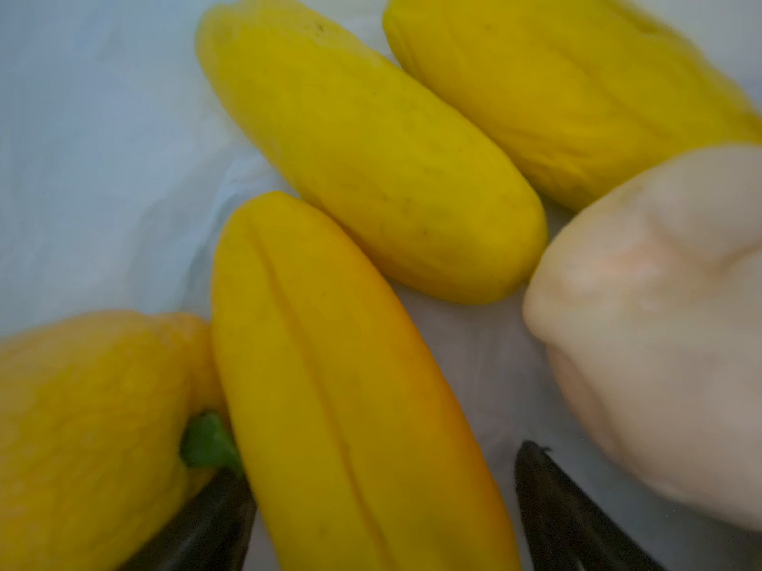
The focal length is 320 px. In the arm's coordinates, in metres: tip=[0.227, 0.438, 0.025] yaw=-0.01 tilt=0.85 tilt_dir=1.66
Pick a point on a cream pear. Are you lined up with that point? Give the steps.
Cream pear: pixel (686, 321)
Where the gripper would land if it went straight down: (384, 456)
Error right in the picture ~ 0.059 m
Error up in the picture ~ 0.027 m
Picture right, in the arm's axes = (cos(yaw), sin(yaw)) = (cos(-0.01), sin(-0.01)) = (1.000, -0.010)
Picture up, in the arm's axes = (-sin(yaw), cos(yaw)) = (0.010, 1.000)
Move = error right * picture right + error up * picture up = 0.059 * (1.000, -0.010) + 0.027 * (0.010, 1.000) = (0.059, 0.026) m
Target = tip + move = (0.227, 0.438) + (0.059, 0.026) = (0.286, 0.464) m
Length of the move = sqrt(0.059**2 + 0.026**2) = 0.064 m
Lined up (within 0.02 m)? 0.064 >= 0.02, so no
